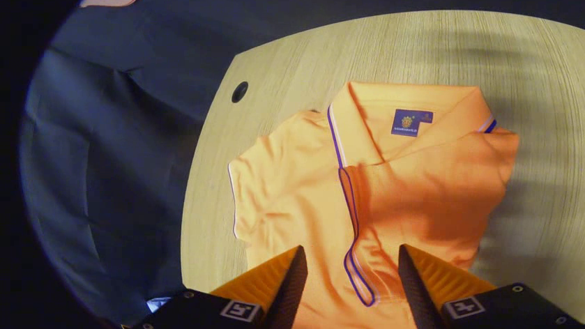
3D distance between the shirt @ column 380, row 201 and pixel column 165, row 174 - 0.916 meters
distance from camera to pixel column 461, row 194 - 0.133 meters
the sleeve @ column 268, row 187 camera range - 0.295 meters
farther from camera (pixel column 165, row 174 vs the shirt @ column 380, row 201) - Pixel column 165, row 174
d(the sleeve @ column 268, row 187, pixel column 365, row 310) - 0.205 meters
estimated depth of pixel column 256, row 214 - 0.300 meters
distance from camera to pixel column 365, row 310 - 0.168 meters
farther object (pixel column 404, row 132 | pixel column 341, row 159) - Pixel column 341, row 159
